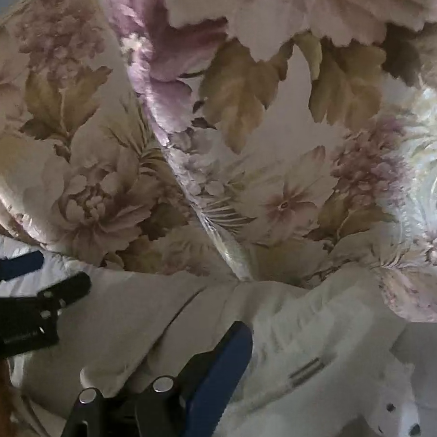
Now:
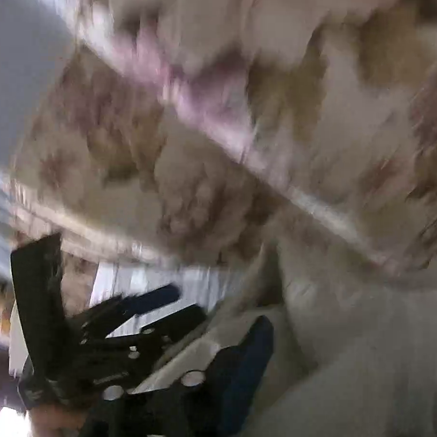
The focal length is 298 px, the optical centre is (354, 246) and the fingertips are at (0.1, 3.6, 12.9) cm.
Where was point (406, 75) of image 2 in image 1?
[351, 113]
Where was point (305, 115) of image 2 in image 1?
[247, 116]
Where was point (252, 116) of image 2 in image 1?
[199, 99]
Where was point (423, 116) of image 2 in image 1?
[349, 159]
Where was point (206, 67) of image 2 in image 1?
[189, 25]
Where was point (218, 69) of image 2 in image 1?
[196, 34]
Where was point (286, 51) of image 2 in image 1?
[261, 43]
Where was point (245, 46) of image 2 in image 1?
[231, 22]
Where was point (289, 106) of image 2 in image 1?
[236, 103]
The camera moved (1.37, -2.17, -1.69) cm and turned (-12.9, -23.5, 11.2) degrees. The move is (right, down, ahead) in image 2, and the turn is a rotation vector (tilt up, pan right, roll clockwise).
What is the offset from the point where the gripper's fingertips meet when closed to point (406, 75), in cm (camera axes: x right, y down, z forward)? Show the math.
In image 1: (351, 113)
Lens distortion: too large to triangulate
Estimated depth ≈ 18.2 cm
Right of the camera ≈ 3.7 cm
Down from the camera ≈ -12.0 cm
Offset = (right, down, depth) - fingertips = (3.7, -12.0, 18.2) - (0.1, 3.6, 12.9) = (3.6, -15.6, 5.3) cm
If I closed now, would that point be between the fingertips? no
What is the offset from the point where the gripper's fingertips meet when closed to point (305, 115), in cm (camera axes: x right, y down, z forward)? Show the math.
In image 1: (247, 116)
Lens distortion: significant, but it mostly cancels in the depth
Without the rotation = (247, 116) rotated by (12.9, 23.5, -11.2) degrees = (338, 54)
Parallax in y = 54 - 115 = -61 px
Pixels from centre = 54 - 246 = -192 px
Depth = (focal length · move down - pixels from centre · move ahead) / parallax = (298 · (-2.17) - (-192) · (-1.69)) / (-61) = (-646.66 - 324.48) / (-61) = -971.14 / (-61) = 15.9 cm
Right of the camera ≈ -2.9 cm
Down from the camera ≈ -7.6 cm
Offset = (right, down, depth) - fingertips = (-2.9, -7.6, 15.9) - (0.1, 3.6, 12.9) = (-3.0, -11.2, 3.0) cm
If I closed now, would that point be between the fingertips? no
